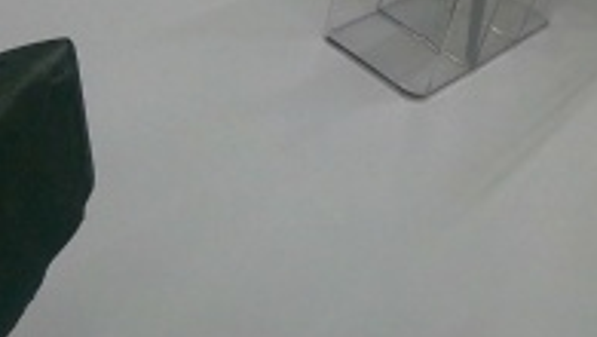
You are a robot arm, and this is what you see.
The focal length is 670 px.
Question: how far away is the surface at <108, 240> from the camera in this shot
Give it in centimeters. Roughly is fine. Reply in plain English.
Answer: The camera is separated from the surface at <108, 240> by 21 centimeters.

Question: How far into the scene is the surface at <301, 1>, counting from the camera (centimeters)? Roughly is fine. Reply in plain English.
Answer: From the lens, the surface at <301, 1> is about 33 centimeters away.

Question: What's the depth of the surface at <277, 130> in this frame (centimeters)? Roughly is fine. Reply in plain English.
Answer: The surface at <277, 130> is at a depth of 26 centimeters.

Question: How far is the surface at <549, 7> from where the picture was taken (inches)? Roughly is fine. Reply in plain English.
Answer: The depth of the surface at <549, 7> is 13 inches.

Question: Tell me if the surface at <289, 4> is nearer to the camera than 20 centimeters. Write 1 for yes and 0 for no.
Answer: 0

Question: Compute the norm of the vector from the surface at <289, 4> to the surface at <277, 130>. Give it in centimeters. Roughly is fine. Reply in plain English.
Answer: The surface at <289, 4> and the surface at <277, 130> sit about 10 centimeters from each other.

